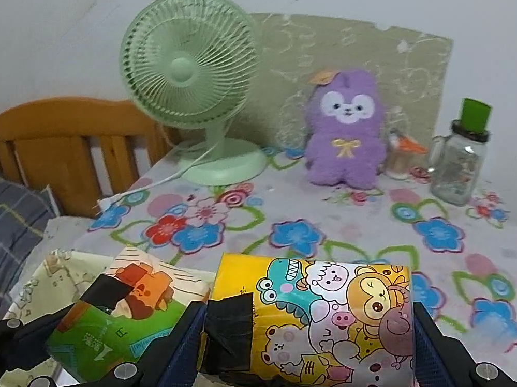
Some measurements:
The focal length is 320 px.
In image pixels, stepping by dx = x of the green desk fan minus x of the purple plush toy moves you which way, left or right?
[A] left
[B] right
A
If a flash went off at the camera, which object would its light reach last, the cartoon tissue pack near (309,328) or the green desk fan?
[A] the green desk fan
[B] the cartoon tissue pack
A
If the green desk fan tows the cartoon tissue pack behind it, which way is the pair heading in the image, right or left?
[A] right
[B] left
B
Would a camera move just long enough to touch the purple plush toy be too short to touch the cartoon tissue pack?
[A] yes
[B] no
B
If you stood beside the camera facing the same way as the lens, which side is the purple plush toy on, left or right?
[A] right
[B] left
A
